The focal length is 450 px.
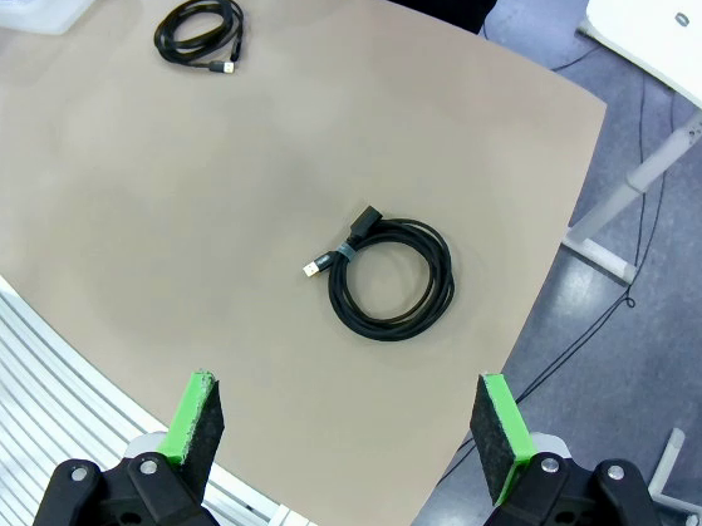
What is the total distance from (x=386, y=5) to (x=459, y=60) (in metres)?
0.136

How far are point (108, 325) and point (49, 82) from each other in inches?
16.96

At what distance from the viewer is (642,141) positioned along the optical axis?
4.805ft

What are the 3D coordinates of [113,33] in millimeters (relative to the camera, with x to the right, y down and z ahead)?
(-373, -367, 587)

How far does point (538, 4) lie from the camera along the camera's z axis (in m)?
1.669

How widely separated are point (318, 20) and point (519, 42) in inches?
55.10

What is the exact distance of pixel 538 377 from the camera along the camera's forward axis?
1.262 meters

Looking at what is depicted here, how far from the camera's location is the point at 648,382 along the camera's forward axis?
4.002 feet

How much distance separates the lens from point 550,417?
122.2cm

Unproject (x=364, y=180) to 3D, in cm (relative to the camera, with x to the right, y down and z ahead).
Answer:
(1.5, -9.0, 48.9)

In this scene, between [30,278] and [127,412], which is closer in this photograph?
[30,278]

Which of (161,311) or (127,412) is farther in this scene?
(127,412)

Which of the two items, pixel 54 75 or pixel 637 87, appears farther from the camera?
pixel 637 87

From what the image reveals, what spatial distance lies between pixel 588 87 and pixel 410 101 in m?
1.436

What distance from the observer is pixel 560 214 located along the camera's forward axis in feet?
1.533

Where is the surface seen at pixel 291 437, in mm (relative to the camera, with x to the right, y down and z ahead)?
(-57, 170, 419)

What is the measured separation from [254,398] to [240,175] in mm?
246

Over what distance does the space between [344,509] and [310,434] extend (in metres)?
0.082

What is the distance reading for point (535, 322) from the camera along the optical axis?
1.310 m

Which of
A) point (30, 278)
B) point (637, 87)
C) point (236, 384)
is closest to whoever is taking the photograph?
point (236, 384)

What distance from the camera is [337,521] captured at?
1.292 feet

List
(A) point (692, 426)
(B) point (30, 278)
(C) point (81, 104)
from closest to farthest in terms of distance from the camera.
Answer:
(B) point (30, 278) → (C) point (81, 104) → (A) point (692, 426)

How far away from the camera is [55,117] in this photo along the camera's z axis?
0.548 m
